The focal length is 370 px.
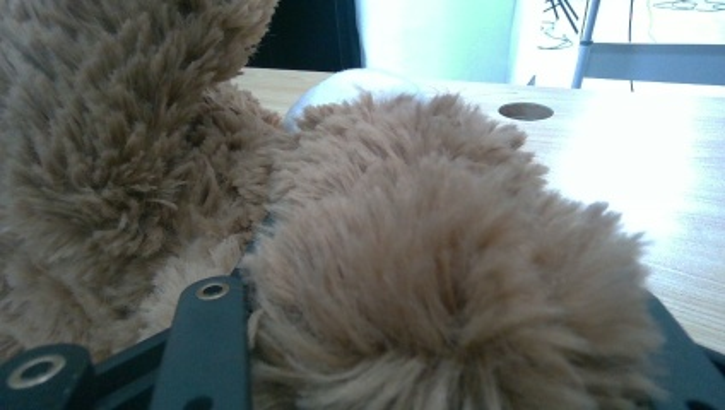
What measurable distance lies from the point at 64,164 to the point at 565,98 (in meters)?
0.424

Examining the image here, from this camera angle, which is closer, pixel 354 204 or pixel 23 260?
pixel 354 204

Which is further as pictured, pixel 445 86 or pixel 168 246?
pixel 445 86

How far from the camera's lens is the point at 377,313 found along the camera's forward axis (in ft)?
0.216

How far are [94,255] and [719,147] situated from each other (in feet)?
1.254

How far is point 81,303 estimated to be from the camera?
100 mm

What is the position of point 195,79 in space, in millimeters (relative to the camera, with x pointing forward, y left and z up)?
(99, 44, 34)

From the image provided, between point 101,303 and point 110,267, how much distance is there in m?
0.010

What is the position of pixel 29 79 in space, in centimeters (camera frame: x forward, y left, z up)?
(9.3, 8.4, 3.2)

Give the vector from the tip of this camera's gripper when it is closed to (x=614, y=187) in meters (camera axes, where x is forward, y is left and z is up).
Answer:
(0.131, -0.158, 0.018)

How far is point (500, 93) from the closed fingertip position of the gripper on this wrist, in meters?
0.364

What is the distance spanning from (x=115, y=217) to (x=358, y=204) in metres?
0.069

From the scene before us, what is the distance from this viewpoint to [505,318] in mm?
60

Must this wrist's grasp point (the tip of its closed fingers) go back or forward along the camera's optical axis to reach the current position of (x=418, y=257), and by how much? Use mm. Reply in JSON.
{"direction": "back", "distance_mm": 45}

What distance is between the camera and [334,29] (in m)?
1.576

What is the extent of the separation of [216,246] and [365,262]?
4.8 centimetres

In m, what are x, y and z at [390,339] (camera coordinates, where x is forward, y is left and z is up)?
(0.065, -0.005, -0.023)

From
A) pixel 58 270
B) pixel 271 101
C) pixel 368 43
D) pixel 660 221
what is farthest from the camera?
pixel 368 43

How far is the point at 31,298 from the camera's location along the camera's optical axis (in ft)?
0.326

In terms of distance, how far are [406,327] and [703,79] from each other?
195.8 cm

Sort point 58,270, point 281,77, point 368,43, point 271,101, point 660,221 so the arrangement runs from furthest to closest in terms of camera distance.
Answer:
point 368,43 > point 281,77 > point 271,101 > point 660,221 > point 58,270

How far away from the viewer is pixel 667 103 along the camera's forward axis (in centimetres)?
35.2

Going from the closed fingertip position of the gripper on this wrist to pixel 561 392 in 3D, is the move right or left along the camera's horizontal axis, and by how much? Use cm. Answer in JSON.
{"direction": "right", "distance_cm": 2.0}

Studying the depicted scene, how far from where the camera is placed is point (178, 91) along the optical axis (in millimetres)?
99

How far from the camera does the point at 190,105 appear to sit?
0.335ft

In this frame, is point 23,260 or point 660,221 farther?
point 660,221

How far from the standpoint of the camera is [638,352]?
0.057 metres
